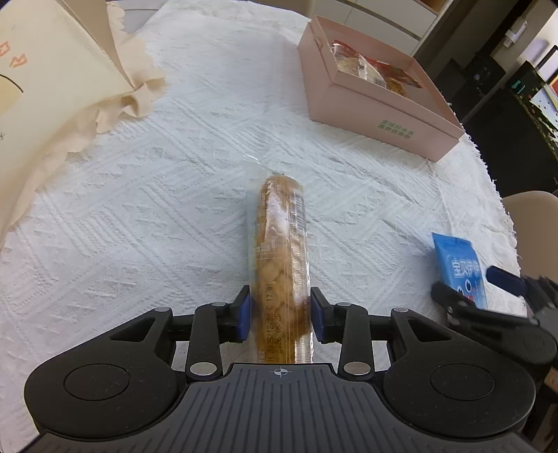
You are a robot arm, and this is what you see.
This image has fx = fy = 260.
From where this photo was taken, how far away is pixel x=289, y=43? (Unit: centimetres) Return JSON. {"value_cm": 32.6}
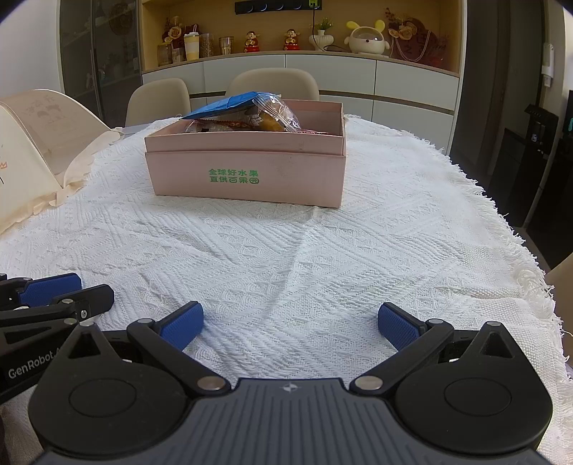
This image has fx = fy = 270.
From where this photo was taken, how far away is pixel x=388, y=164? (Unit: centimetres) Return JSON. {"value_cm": 32.2}
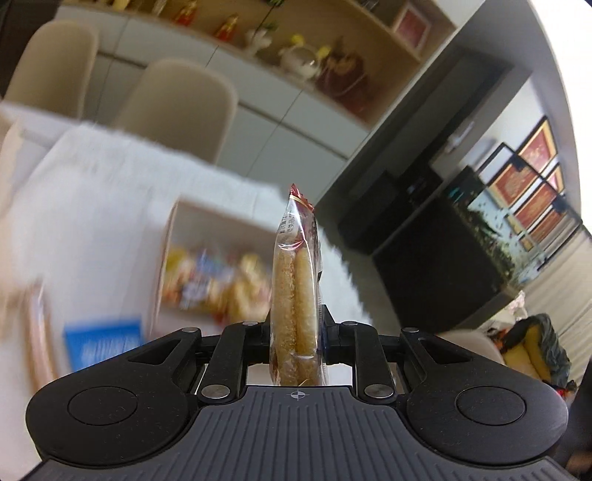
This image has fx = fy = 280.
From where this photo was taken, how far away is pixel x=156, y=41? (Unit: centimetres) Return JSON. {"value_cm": 75.1}
